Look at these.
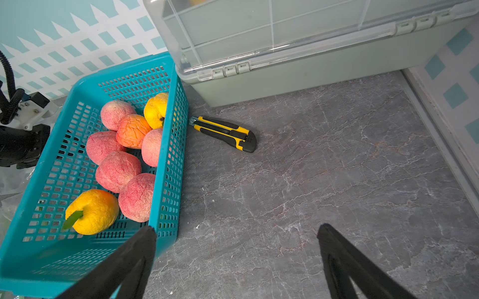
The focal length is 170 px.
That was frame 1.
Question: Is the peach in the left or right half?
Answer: left

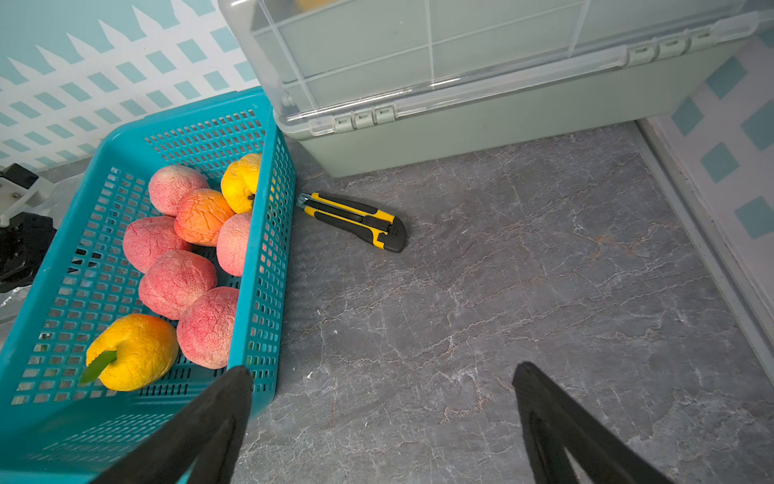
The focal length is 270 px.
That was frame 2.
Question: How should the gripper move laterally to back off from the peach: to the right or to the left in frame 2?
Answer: right

